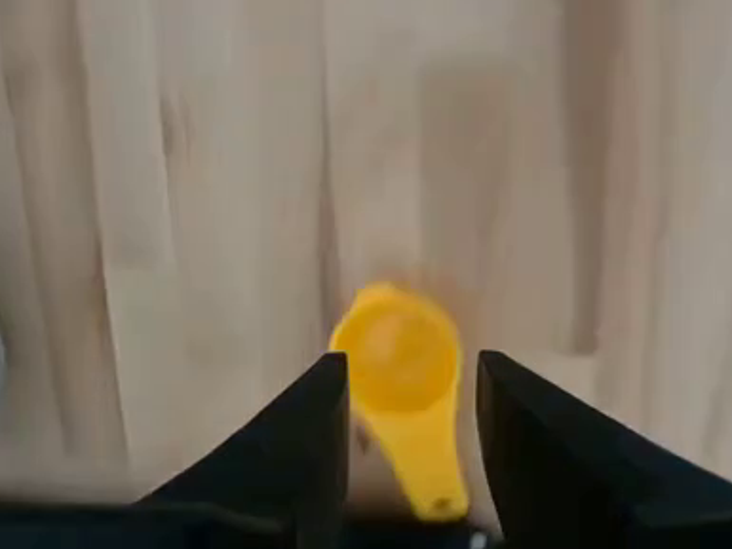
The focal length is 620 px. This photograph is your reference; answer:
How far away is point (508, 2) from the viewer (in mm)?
290

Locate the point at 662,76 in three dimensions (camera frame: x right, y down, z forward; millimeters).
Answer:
(139, -93, 287)

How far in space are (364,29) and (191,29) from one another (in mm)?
91

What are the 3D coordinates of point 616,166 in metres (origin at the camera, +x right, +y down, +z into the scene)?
(0.123, -0.053, 0.301)

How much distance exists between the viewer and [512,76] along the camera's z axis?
11.73 inches

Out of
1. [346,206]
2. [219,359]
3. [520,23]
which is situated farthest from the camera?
[219,359]

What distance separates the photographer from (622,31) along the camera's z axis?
285mm

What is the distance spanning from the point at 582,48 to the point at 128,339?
29.6 cm

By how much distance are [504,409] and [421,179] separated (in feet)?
0.781

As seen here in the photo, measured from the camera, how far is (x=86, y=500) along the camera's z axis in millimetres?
404

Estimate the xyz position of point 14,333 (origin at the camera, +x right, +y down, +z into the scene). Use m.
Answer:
(-0.220, 0.037, 0.381)

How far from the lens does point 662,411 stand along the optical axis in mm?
328

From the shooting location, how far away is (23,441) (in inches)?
15.78

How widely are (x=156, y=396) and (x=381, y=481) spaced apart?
0.478 ft

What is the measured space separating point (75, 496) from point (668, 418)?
370 mm

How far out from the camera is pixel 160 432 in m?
0.382

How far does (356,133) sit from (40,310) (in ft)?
0.734

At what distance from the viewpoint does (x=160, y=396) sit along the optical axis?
0.375 metres

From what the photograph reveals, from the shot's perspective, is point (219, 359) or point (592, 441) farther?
point (219, 359)

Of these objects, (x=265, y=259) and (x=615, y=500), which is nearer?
(x=615, y=500)

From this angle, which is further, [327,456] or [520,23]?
[520,23]

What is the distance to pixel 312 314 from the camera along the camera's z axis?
345mm

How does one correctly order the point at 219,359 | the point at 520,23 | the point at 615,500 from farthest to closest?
the point at 219,359, the point at 520,23, the point at 615,500
